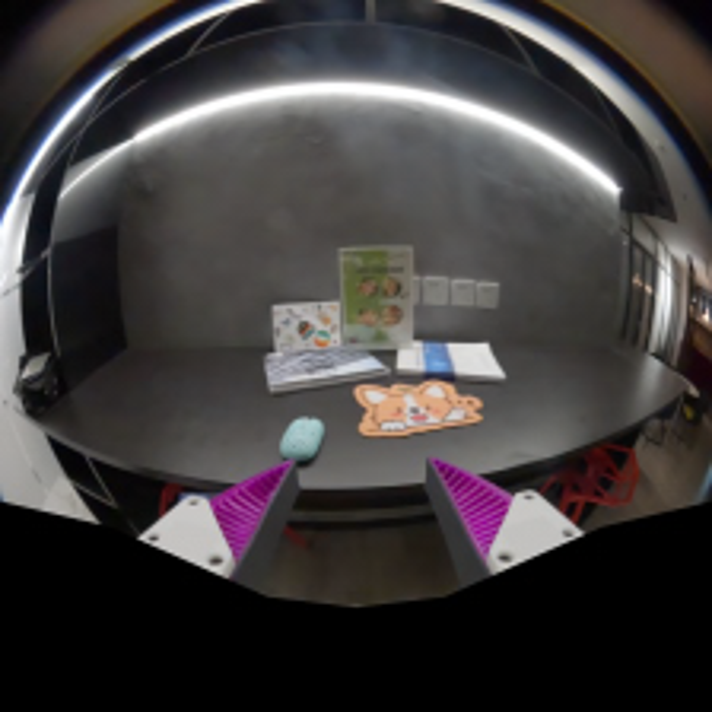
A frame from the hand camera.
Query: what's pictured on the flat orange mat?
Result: It has a cartoon dog's face with its paws showing.
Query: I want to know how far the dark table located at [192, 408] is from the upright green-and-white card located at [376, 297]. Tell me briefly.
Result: 0.582 metres or so.
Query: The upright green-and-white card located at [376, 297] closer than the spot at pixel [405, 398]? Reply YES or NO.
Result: NO
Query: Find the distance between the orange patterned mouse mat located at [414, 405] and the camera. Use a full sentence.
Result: The orange patterned mouse mat located at [414, 405] sits about 0.575 metres away.
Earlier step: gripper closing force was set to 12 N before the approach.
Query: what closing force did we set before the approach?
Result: 12 N
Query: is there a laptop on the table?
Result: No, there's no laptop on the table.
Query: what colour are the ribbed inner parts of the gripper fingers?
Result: Bright purple-magenta
